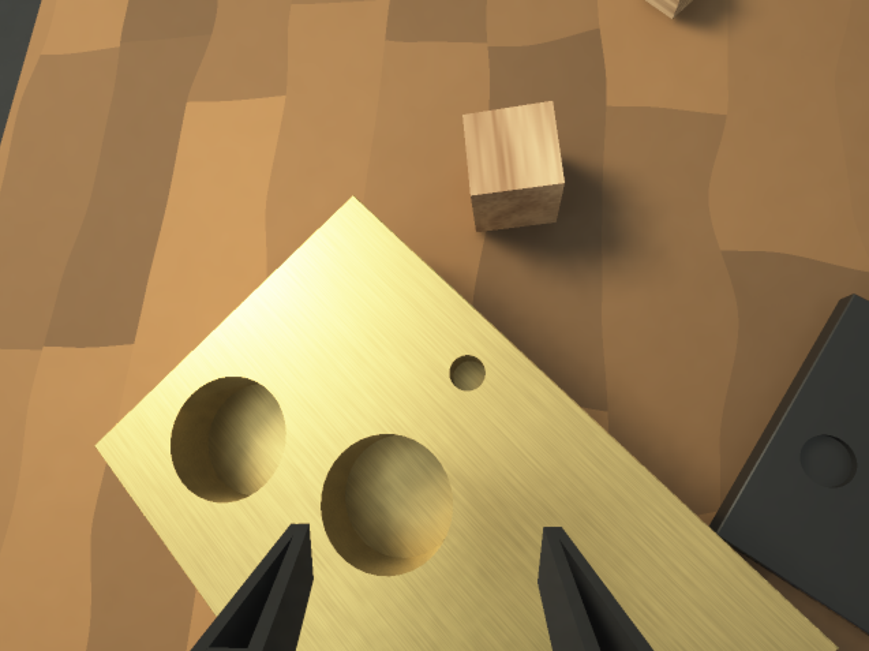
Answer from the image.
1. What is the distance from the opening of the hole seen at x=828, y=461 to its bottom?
Approx. 0.3cm.
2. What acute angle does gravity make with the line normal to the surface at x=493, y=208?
Approx. 90 degrees.
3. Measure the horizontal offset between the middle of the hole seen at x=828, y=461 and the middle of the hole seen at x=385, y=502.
Approx. 15.9cm.
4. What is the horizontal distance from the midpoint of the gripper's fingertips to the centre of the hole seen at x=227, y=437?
Approx. 8.5cm.
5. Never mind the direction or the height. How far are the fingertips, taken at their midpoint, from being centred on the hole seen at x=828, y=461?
Approx. 13.6cm.
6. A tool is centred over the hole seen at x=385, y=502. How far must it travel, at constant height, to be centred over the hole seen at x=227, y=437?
Approx. 6.2cm.
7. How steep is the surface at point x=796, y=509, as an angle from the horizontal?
Approx. 0 degrees.
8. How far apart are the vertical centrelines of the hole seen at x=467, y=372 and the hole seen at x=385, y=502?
Approx. 5.1cm.
